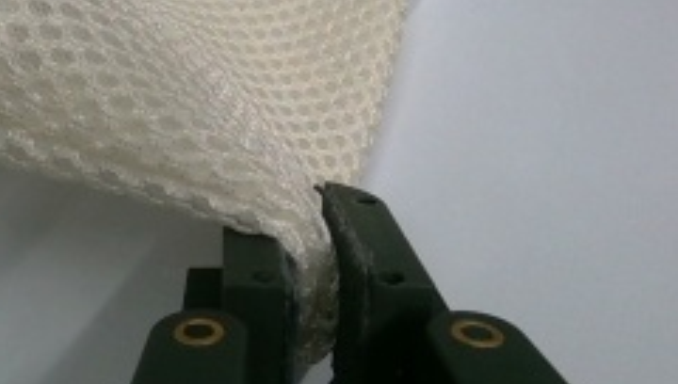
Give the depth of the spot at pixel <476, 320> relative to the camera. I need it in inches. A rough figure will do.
around 3 inches
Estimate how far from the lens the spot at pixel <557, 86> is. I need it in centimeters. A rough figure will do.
around 19 centimeters
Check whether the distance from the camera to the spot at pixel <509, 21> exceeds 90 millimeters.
yes
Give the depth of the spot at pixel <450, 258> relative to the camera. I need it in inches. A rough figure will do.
around 6 inches
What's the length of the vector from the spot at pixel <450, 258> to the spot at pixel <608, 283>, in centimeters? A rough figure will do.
around 4 centimeters
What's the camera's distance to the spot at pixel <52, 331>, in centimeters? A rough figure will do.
around 12 centimeters
